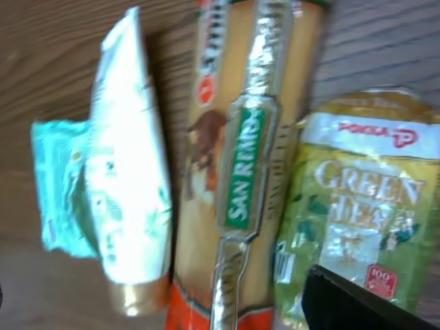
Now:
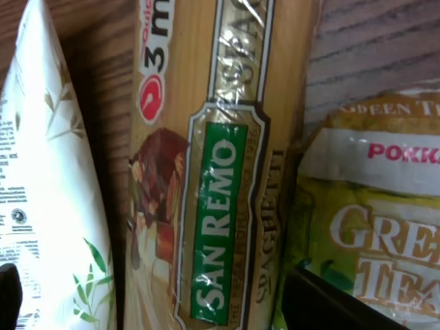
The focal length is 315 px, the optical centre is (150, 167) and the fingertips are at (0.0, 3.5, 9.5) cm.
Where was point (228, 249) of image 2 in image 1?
[251, 183]
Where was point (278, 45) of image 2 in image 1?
[289, 62]
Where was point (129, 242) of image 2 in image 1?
[183, 185]
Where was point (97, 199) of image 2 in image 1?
[163, 156]
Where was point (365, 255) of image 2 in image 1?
[336, 192]
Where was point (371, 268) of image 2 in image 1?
[340, 200]
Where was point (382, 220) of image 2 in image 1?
[347, 170]
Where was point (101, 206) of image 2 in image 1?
[166, 162]
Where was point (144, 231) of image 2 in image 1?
[197, 174]
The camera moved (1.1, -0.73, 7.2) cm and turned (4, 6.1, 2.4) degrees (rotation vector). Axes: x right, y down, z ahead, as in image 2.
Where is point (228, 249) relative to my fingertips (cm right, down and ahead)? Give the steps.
Match in image 1: (251, 183)
Lens distortion: small
Without the rotation = (251, 183) rotated by (-4, -6.1, -2.4) degrees = (217, 201)
Shift in y = 201 - 249 = -48 px
Pixels from centre = 201 - 167 = 34 px
Depth = (focal length × move down - pixels from centre × move ahead) / shift = (315 × (-0.73) - 34 × 7.2) / (-48) = (-229.95 - 244.8) / (-48) = -474.75 / (-48) = 9.9 cm
Right of the camera = (x - centre x) × depth / focal length = (228 - 150) × 9.9 / 315 = 2.5 cm
Down from the camera = (y - centre y) × depth / focal length = (249 - 167) × 9.9 / 315 = 2.6 cm
From the fingertips = (right, down, depth) - fingertips = (2.5, 2.6, 9.9) - (0.0, 3.5, 9.5) = (2.5, -0.9, 0.4) cm
If I closed now, would that point be between the fingertips? maybe
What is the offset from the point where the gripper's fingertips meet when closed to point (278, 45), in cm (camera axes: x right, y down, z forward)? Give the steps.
Match in image 1: (289, 62)
Lens distortion: small
Without the rotation = (289, 62) rotated by (-4, -6.1, -2.4) degrees = (244, 85)
Shift in y = 85 - 45 = 40 px
Pixels from centre = 85 - 167 = -82 px
Depth = (focal length × move down - pixels from centre × move ahead) / shift = (315 × (-0.73) - (-82) × 7.2) / 40 = (-229.95 - (-590.4)) / 40 = 360.45 / 40 = 9.0 cm
Right of the camera = (x - centre x) × depth / focal length = (278 - 150) × 9.0 / 315 = 3.7 cm
Down from the camera = (y - centre y) × depth / focal length = (45 - 167) × 9.0 / 315 = -3.5 cm
From the fingertips = (right, down, depth) - fingertips = (3.7, -3.5, 9.0) - (0.0, 3.5, 9.5) = (3.7, -7.0, -0.5) cm
If I closed now, would that point be between the fingertips? no
